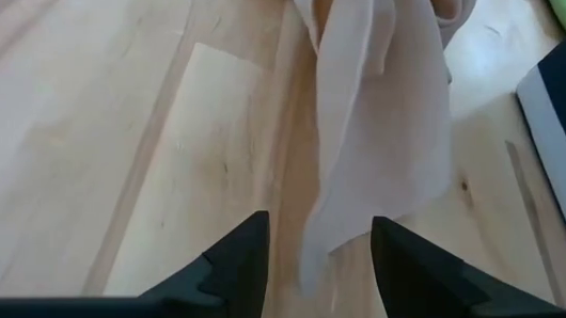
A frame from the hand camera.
> the depth at the spot at pixel column 288, row 309? Use meters.
That's 0.131 m.
> how far is the spot at pixel column 462, row 107 from the spot at pixel column 64, row 58 in real life
Use meters.
Somewhere around 0.247 m.
> Estimate how far from the lens the spot at pixel column 4, row 163 is. Use meters.
I'd say 0.120 m.
